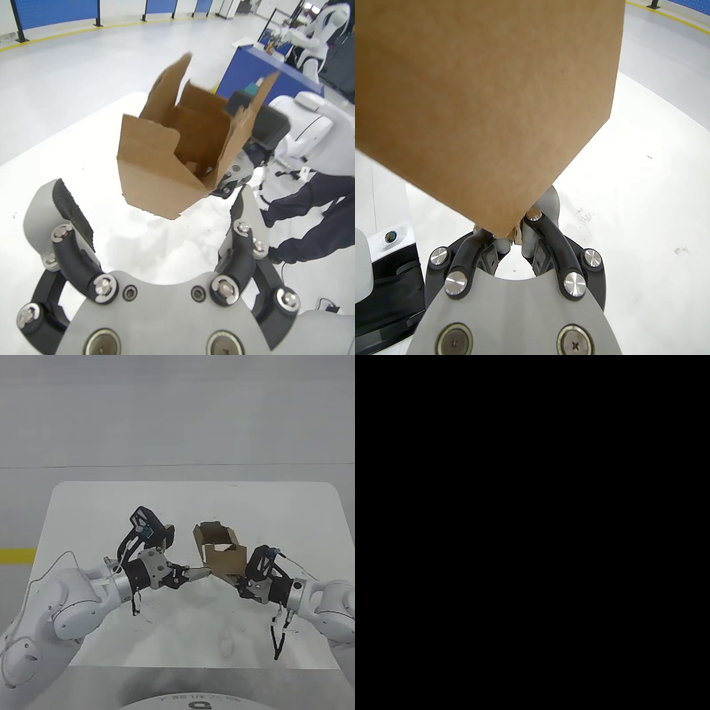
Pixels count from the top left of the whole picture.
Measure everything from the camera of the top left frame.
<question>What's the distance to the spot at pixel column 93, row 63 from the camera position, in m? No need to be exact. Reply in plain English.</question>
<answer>Measured from the camera, the spot at pixel column 93, row 63 is 1.93 m away.</answer>
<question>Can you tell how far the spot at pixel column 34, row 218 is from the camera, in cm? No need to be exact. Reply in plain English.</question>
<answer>The spot at pixel column 34, row 218 is at a depth of 7 cm.</answer>
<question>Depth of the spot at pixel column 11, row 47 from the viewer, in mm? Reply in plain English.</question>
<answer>Measured from the camera, the spot at pixel column 11, row 47 is 1655 mm away.</answer>
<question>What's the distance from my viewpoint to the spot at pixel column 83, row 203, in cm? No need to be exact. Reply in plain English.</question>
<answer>Seen from the camera, the spot at pixel column 83, row 203 lies at a depth of 35 cm.</answer>
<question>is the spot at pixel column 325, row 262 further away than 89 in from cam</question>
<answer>Nope.</answer>
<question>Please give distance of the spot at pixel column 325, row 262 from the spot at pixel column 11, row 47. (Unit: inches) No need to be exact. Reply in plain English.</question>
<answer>The actual distance between the spot at pixel column 325, row 262 and the spot at pixel column 11, row 47 is close to 158 in.</answer>
